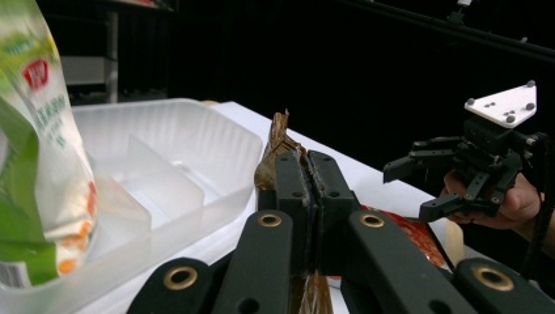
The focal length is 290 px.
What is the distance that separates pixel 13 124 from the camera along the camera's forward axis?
14.3cm

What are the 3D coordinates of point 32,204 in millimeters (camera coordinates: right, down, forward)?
(-140, 27, 161)

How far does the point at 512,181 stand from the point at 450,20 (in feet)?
3.277

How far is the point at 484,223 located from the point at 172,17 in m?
1.367

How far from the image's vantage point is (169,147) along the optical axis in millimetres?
369

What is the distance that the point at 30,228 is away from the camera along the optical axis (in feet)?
0.549

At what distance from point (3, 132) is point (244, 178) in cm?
22.3

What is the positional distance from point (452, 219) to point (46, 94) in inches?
16.25

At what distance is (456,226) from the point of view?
0.455 m

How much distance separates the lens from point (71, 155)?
8.06 inches

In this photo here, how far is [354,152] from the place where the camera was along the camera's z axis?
4.559 ft

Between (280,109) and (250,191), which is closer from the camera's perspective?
(250,191)

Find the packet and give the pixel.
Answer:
(278,140)

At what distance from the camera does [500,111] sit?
0.946ft

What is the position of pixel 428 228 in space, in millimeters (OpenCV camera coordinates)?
(195, 92, 365)

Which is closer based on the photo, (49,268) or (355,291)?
(355,291)

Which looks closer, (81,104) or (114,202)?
(114,202)

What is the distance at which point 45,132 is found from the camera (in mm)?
181
